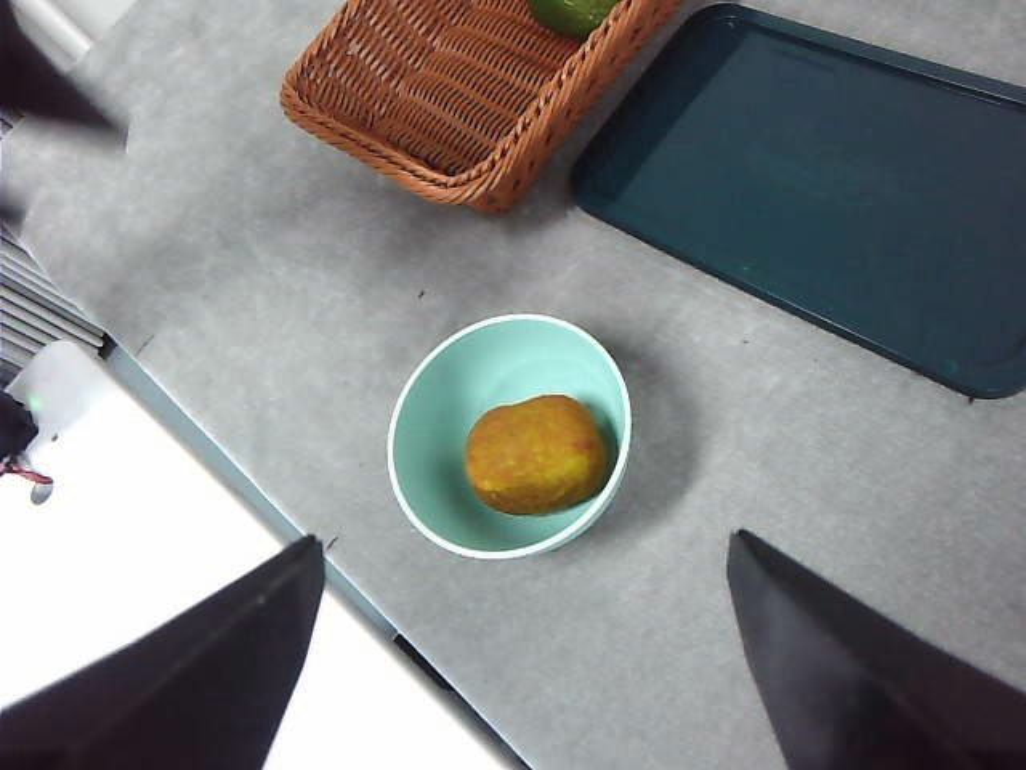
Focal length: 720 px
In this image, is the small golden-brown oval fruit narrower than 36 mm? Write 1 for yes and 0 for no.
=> 0
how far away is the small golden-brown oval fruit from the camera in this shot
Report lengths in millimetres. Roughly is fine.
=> 336 mm
